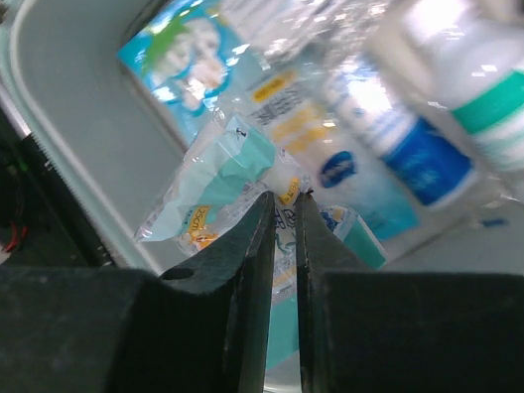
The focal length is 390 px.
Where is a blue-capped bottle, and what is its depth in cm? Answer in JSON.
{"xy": [415, 150], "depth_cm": 17.8}
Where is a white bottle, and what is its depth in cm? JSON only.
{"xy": [503, 85], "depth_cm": 15.0}
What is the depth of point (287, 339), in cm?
15.3
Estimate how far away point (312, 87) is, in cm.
20.6
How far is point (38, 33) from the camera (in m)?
0.183
